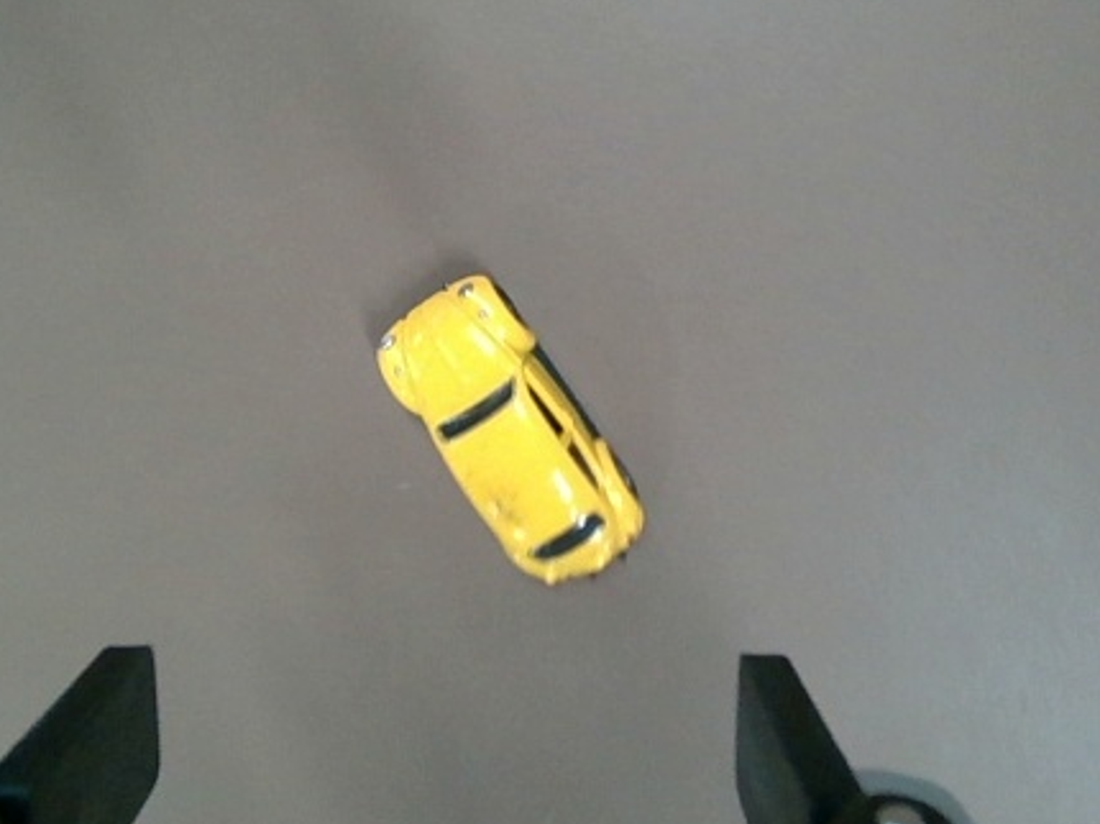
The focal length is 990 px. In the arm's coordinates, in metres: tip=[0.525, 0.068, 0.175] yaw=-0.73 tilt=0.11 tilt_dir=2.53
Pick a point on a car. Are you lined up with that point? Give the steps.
Car: at (507, 428)
Where the gripper would land: (528, 450)
Offset right in the image ~ -0.006 m
Offset up in the image ~ 0.007 m
Image right, in the arm's axes = (cos(yaw), sin(yaw)) = (cos(-0.73), sin(-0.73)) = (0.745, -0.667)
Image up, in the arm's axes = (-sin(yaw), cos(yaw)) = (0.667, 0.745)
Move = offset right * image right + offset up * image up = -0.006 * (0.745, -0.667) + 0.007 * (0.667, 0.745) = (0.000, 0.009) m
Target = tip + move = (0.525, 0.068) + (0.000, 0.009) = (0.525, 0.077) m
Distance to move = sqrt(0.000**2 + 0.009**2) = 0.009 m
Lined up (within 0.02 m)? 0.009 < 0.02, so yes
